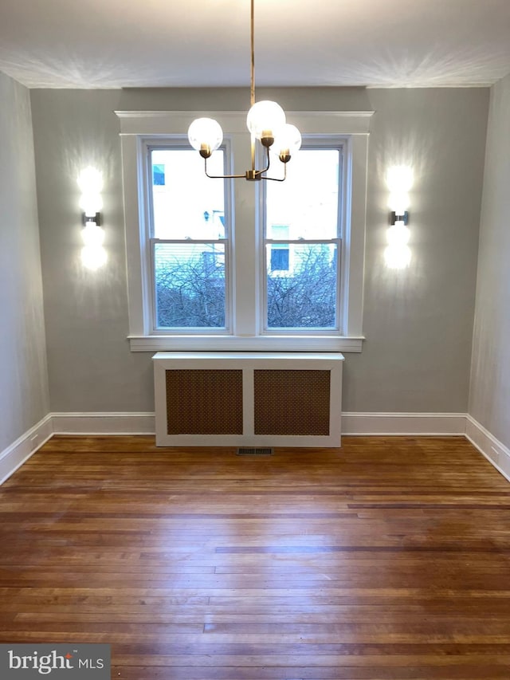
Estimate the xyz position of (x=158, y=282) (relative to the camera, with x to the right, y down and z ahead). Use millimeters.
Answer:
(-834, -498, 3879)

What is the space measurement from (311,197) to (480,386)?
6.88ft

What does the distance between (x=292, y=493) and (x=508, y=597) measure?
131 cm

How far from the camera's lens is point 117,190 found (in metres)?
3.64

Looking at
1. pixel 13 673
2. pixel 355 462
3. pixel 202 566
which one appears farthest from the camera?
pixel 355 462

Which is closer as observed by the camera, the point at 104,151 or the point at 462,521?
the point at 462,521

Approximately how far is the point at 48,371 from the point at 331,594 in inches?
116

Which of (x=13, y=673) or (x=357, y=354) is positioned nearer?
(x=13, y=673)

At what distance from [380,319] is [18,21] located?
10.3 ft

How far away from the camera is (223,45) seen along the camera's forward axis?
275 centimetres

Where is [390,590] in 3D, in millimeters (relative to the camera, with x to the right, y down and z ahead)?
(643, 1185, 2115)

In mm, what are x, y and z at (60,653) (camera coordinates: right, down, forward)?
(-771, 1245, 1775)

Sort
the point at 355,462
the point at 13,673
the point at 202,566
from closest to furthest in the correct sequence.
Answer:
the point at 13,673 < the point at 202,566 < the point at 355,462

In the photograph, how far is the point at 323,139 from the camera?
3.65m

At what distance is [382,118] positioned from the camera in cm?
354

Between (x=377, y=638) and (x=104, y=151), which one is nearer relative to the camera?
(x=377, y=638)

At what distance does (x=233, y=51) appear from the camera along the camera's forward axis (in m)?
2.85

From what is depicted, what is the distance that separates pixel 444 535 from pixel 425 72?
3.10m

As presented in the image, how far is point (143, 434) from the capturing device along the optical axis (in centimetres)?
396

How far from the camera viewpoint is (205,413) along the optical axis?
370 cm

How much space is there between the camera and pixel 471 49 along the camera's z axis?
2.80 m

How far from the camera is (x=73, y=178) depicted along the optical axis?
11.9ft

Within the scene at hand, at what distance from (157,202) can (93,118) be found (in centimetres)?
79
